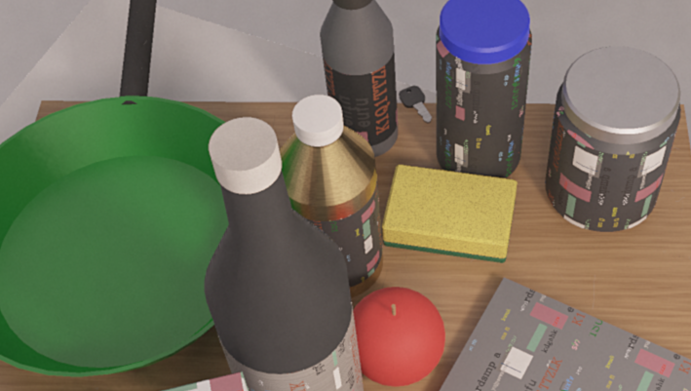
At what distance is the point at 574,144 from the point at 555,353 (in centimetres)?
14.1

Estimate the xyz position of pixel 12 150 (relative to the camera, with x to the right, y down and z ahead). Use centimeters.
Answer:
(-25.5, -3.4, 82.3)

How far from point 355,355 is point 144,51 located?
35.7cm

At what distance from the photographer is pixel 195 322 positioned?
0.764 m

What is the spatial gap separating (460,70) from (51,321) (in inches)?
13.44

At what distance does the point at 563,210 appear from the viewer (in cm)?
78.3

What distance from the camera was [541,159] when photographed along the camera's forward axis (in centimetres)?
83.0

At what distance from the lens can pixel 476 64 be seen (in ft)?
2.327

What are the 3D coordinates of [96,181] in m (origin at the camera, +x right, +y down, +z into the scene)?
(-0.195, -0.011, 0.844)

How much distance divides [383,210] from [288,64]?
0.173 meters

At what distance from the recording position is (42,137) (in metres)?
0.833

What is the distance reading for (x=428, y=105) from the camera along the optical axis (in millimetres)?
869

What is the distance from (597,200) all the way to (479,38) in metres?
0.148

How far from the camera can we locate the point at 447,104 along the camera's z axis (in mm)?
753

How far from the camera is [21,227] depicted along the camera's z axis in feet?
2.700

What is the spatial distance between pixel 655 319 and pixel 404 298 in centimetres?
18.4

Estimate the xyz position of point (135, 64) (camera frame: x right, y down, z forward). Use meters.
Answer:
(-0.166, -0.103, 0.851)

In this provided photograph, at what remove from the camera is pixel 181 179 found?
0.839 metres
